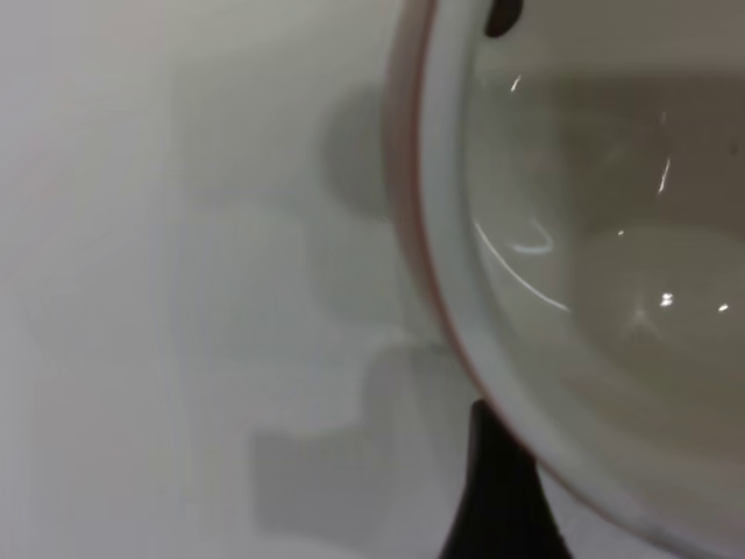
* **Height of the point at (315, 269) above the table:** 0.0 inches
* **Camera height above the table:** 6.6 inches
